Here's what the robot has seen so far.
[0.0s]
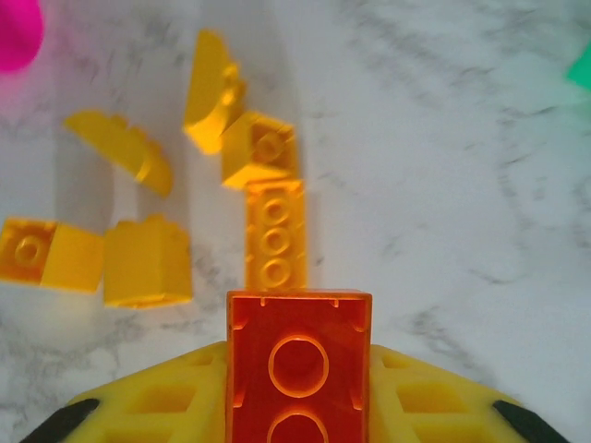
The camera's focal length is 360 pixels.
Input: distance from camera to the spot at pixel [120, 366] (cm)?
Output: 19.4 cm
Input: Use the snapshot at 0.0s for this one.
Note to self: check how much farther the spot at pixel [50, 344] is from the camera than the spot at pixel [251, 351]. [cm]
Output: 12.6 cm
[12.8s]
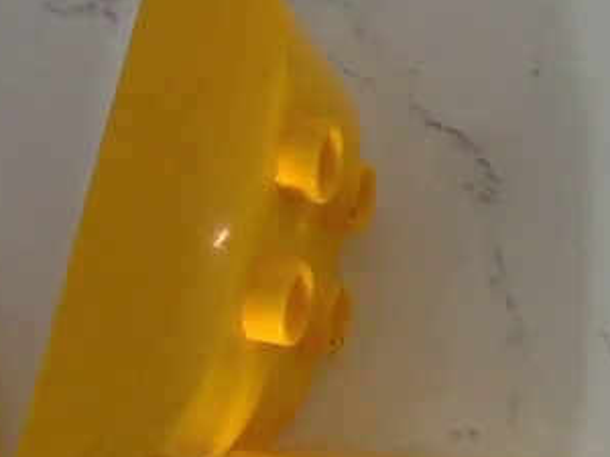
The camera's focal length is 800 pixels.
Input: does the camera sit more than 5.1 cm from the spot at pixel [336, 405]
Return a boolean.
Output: true
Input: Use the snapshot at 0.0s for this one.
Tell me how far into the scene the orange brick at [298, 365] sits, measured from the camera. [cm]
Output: 7.7 cm
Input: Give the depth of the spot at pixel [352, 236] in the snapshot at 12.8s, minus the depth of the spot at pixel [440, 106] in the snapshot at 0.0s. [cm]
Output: -9.3 cm
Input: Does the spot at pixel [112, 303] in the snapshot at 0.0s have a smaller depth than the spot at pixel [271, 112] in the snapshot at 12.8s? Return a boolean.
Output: false
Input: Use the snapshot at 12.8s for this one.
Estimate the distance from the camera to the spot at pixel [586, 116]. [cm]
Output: 10.5 cm
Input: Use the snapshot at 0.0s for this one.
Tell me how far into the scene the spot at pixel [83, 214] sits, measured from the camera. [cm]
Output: 22.3 cm
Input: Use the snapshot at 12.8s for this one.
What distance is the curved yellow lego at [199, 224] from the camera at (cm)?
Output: 8.4 cm
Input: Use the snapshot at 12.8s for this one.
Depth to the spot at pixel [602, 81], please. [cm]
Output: 10.5 cm
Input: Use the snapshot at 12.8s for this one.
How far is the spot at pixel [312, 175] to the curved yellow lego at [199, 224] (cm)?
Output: 1.3 cm
